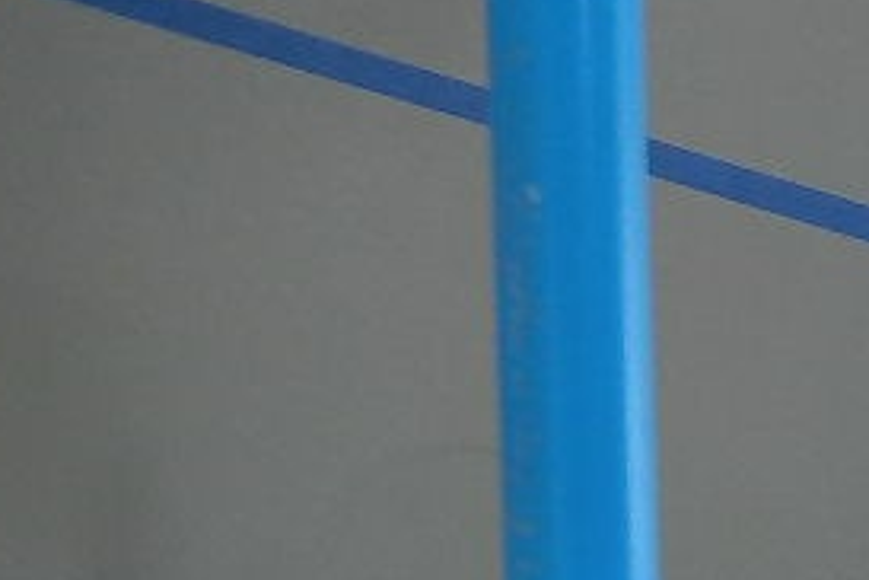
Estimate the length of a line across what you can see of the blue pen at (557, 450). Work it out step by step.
Actual span ≈ 1.4 cm
Endpoints: (504, 452), (654, 448)
Span in pixels = √((654 - 504)² + (452 - 448)²) = 150 px
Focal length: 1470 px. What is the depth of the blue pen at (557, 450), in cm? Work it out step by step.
Distance from the camera = focal length × actual span / span in pixels = 1470 × 1.4 / 150 = 13.7 cm
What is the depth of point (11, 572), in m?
0.41
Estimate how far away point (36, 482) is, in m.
0.41
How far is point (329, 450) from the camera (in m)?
0.43
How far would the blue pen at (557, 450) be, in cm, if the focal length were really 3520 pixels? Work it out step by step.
Distance from the camera = focal length × actual span / span in pixels = 3520 × 1.4 / 150 = 32.9 cm
